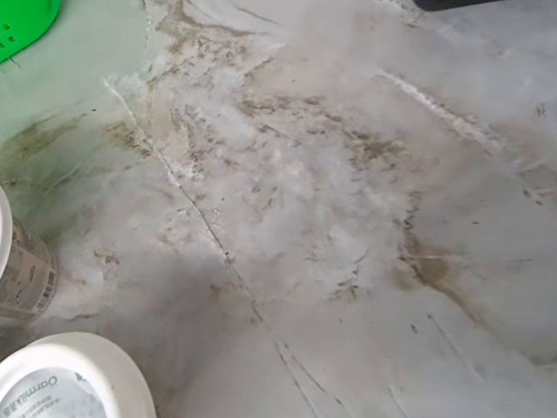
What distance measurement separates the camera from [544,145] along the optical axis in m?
0.271

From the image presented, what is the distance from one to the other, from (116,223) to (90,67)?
101 mm

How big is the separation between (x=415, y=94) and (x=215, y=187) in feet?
0.357

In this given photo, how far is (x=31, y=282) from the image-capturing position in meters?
0.258

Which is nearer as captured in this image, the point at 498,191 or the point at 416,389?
the point at 416,389

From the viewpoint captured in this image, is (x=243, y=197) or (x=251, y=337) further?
(x=243, y=197)

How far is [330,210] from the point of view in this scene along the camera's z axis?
0.907 feet

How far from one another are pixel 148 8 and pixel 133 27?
0.047 ft

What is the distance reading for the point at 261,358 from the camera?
25.9 cm

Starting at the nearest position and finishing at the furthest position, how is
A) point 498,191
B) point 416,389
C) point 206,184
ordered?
point 416,389 < point 498,191 < point 206,184

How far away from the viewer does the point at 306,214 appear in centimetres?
27.7

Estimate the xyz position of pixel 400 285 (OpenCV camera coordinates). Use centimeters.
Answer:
(5.2, 3.1, 26.0)

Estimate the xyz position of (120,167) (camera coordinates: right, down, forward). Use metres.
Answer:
(-0.089, -0.022, 0.303)

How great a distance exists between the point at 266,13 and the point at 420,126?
0.349 ft

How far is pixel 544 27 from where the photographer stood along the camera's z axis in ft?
0.950

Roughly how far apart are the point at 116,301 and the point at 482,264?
172 millimetres

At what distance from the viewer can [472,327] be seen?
25.1 cm

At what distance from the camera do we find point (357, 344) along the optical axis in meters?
0.255

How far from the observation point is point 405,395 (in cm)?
24.5

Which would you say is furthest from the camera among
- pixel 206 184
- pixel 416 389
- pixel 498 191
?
pixel 206 184

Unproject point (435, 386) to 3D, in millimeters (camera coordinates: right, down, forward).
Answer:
(63, 68, 245)

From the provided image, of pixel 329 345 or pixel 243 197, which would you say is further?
pixel 243 197

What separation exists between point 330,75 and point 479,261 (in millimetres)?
113
